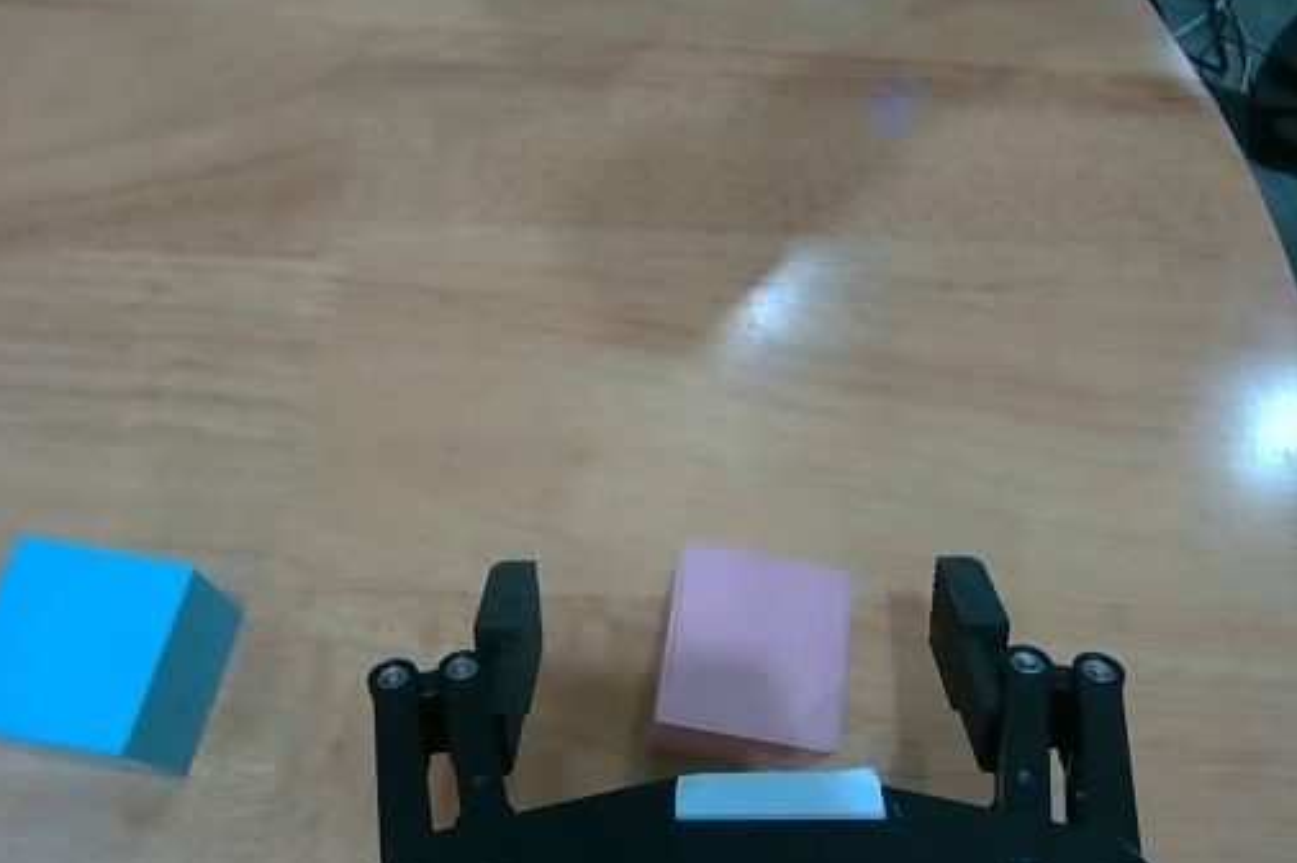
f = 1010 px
Prompt: Determine whether the matte pale pink cube is narrower than 0.02 m. (yes/no)
Response: no

Prompt: The matte pale pink cube — depth? Use meters. Tell me briefly.
Response: Close to 0.166 m.

